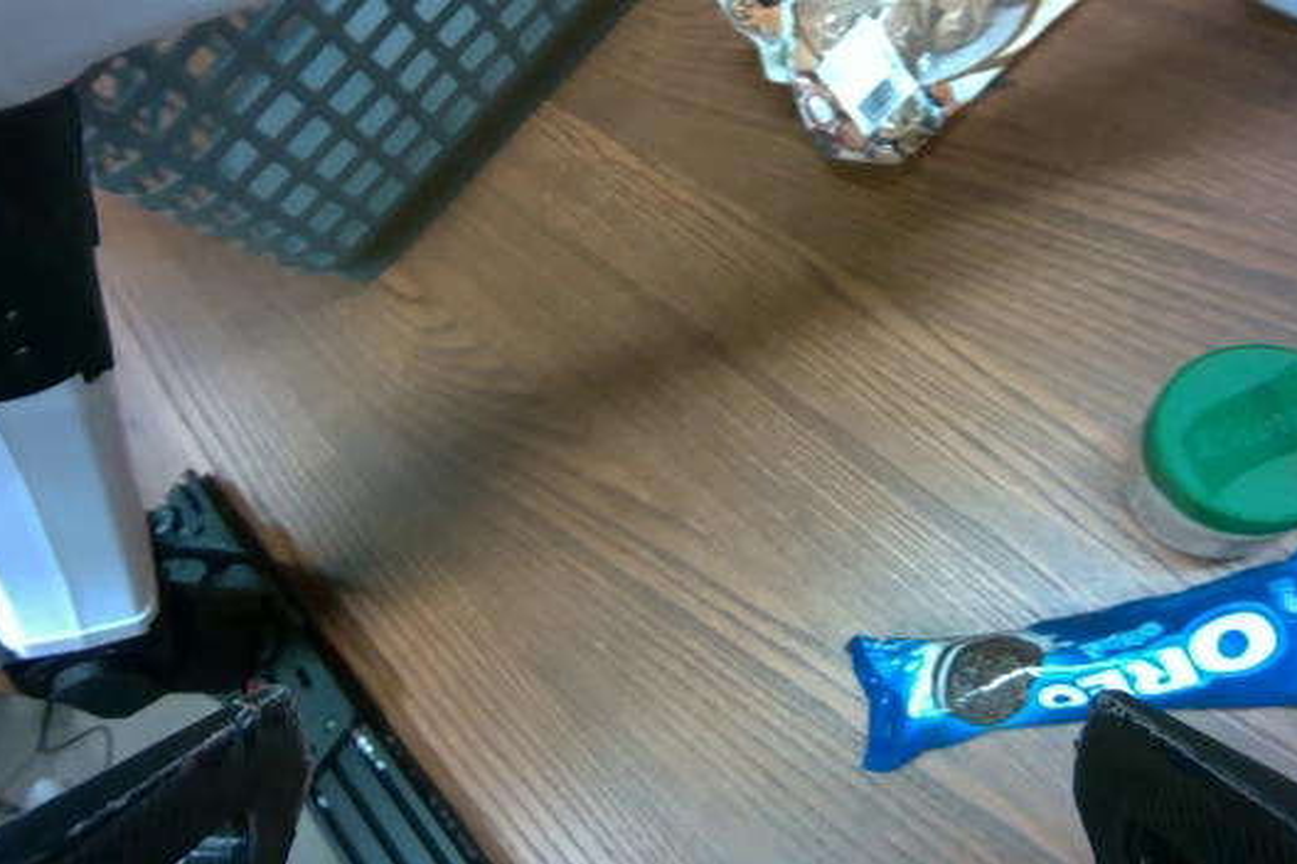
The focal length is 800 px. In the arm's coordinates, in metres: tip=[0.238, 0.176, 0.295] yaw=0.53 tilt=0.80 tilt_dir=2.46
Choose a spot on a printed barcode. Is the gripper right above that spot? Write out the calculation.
Printed barcode: pixel (877, 102)
Spot straight below the gripper: (906, 702)
Error right in the picture ≈ 0.008 m, after correcting for the viewing angle (in raw pixels, the point is left of the landing spot)
Error up in the picture ≈ 0.313 m
Picture right, in the arm's axes = (cos(yaw), sin(yaw)) = (cos(0.53), sin(0.53)) = (0.863, 0.506)
Picture up, in the arm's axes = (-sin(yaw), cos(yaw)) = (-0.506, 0.863)
Move = error right · picture right + error up · picture up = 0.008 · (0.863, 0.506) + 0.313 · (-0.506, 0.863) = (-0.151, 0.274) m
Target = tip + move = (0.238, 0.176) + (-0.151, 0.274) = (0.087, 0.450) m
Distance to move = √((-0.151)² + 0.274²) = 0.313 m
Lined up (within 0.02 m)? 0.313 ≥ 0.02, so no
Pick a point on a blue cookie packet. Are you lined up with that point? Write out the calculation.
Blue cookie packet: pixel (1231, 643)
Spot straight below the gripper: (906, 702)
Error right in the picture ≈ 0.122 m
Error up in the picture ≈ 0.022 m
Picture right, in the arm's axes = (cos(yaw), sin(yaw)) = (cos(0.53), sin(0.53)) = (0.863, 0.506)
Picture up, in the arm's axes = (-sin(yaw), cos(yaw)) = (-0.506, 0.863)
Move = error right · picture right + error up · picture up = 0.122 · (0.863, 0.506) + 0.022 · (-0.506, 0.863) = (0.094, 0.081) m
Target = tip + move = (0.238, 0.176) + (0.094, 0.081) = (0.332, 0.257) m
Distance to move = √(0.094² + 0.081²) = 0.124 m
Lined up (within 0.02 m)? 0.124 ≥ 0.02, so no
